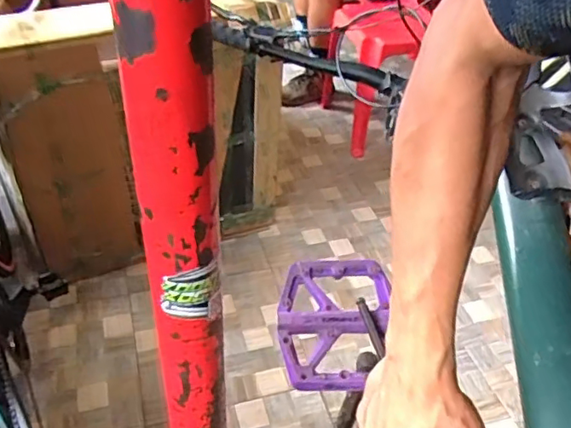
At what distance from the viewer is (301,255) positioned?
66.01 inches

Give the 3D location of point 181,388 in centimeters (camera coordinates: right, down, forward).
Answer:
(-6.2, 10.4, 33.4)

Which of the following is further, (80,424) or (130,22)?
(80,424)

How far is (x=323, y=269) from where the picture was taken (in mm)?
515

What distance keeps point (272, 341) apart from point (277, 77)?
2.204ft

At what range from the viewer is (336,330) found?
0.49 metres

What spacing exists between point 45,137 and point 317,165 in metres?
1.03

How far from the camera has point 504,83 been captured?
35.5 cm

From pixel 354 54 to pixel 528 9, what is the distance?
2.46 metres

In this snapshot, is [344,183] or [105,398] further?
[344,183]

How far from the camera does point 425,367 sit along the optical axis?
0.38 meters

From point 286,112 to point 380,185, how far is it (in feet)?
1.85

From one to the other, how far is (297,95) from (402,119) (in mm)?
2117

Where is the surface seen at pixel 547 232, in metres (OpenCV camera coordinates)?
(0.215, 0.015, 0.458)

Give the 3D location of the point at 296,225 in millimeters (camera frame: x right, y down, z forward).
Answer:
(34, 36, 1766)

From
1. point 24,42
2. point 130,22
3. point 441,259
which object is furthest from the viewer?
point 24,42

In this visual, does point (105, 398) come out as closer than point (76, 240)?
Yes

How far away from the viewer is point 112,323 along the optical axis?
4.679 feet

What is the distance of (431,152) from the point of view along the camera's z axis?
1.198 feet

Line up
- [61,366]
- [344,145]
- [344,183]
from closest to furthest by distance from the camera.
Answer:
[61,366] < [344,183] < [344,145]

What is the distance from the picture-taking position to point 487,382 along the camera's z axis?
133.4cm

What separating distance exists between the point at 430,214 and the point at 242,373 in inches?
41.05

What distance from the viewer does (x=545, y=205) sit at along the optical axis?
463 mm
